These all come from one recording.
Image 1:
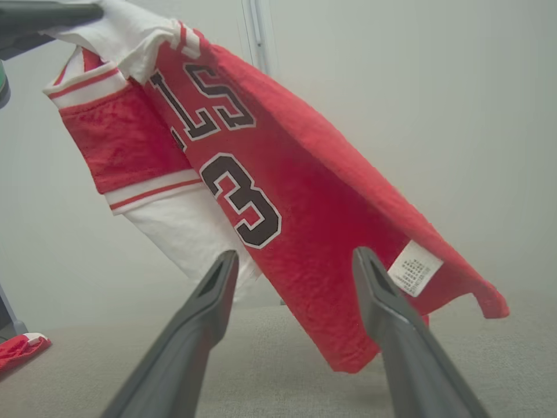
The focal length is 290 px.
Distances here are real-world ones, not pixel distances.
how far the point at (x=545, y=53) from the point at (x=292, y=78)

That's roughly 0.524 m.

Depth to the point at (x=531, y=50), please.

The point at (x=531, y=50) sits about 0.541 m away.

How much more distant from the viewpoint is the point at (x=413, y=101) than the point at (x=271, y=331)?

It's 0.177 m deeper.

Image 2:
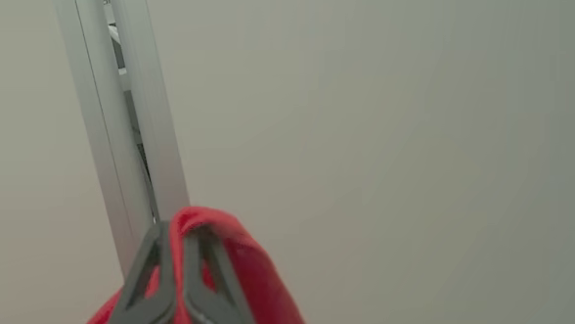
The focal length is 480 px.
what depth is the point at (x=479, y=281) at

It's 0.372 m away.

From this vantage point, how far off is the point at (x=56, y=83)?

That's 0.349 m.

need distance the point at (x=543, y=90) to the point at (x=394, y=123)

The distance is about 0.090 m.

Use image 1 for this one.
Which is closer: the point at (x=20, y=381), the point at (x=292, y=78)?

The closer one is the point at (x=20, y=381).

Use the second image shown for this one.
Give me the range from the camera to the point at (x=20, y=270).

It's about 0.369 m away.

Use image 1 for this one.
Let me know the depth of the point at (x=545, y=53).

Close to 0.537 m.

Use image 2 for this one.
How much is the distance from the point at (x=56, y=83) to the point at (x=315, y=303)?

Somewhere around 0.259 m.

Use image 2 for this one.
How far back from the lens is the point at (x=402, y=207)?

0.363 m.

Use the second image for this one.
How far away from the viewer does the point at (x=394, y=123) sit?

About 0.354 m from the camera.

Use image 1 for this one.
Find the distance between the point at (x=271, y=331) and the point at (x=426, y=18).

0.676 m or so.

